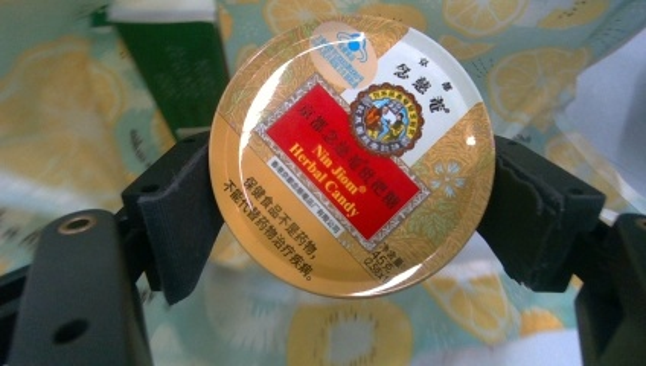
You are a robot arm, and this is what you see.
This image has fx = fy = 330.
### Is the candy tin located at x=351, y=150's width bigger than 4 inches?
No

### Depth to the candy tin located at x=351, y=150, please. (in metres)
0.072 metres

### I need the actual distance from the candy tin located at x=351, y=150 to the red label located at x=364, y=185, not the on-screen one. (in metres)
0.008 metres

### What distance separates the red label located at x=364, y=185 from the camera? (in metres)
0.071 metres

